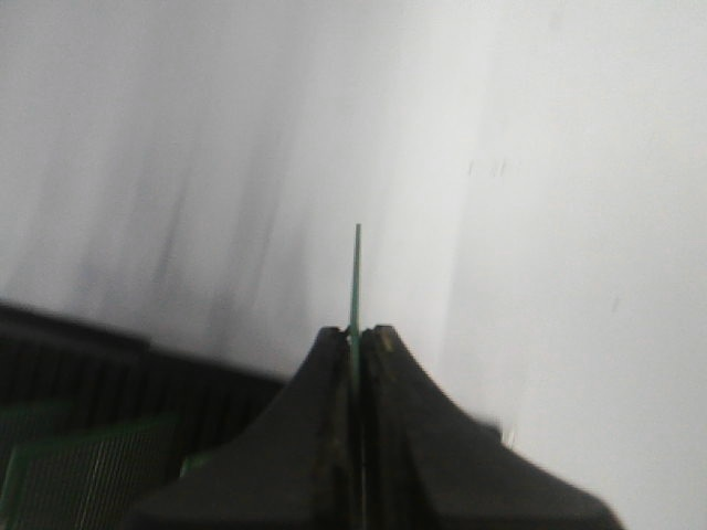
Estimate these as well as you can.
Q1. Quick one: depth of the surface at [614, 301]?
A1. 27.0 cm

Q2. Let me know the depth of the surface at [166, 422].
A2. 22.4 cm

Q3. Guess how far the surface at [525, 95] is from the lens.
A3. 28.5 cm

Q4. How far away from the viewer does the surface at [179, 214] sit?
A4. 28.3 cm

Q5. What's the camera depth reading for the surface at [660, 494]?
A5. 25.7 cm

